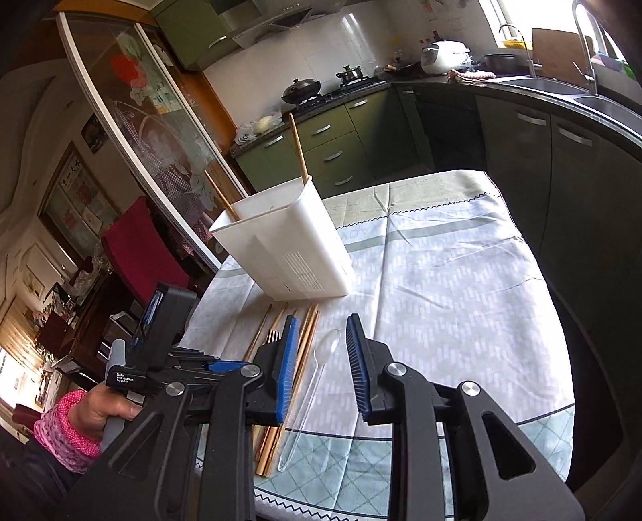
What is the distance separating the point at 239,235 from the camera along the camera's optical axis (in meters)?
0.28

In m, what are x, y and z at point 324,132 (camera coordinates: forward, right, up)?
(1.555, 0.036, 0.928)

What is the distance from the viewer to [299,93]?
1476 millimetres

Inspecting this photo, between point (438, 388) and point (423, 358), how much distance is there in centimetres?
17.6

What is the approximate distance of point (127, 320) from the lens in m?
1.88

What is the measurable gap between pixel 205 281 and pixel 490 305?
2.28 metres

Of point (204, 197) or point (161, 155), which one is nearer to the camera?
point (161, 155)

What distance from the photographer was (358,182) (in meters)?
1.85

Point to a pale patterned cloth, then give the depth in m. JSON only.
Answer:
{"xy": [441, 280], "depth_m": 0.279}

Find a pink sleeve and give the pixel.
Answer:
[68,433]

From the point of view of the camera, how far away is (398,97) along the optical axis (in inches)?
54.32

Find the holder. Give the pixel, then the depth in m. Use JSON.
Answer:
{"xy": [289, 240], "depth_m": 0.272}

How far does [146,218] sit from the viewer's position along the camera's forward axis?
1.03m

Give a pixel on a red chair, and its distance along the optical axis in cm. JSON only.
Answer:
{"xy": [141, 248], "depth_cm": 94.5}

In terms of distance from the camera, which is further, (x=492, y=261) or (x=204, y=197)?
(x=204, y=197)

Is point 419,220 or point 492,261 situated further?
point 419,220

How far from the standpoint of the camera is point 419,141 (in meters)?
1.53

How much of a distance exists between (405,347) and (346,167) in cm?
172.0

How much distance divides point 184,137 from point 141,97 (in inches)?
14.92

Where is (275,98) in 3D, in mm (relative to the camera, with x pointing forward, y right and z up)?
(1775, -381, 1443)

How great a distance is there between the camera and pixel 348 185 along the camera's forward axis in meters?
1.85
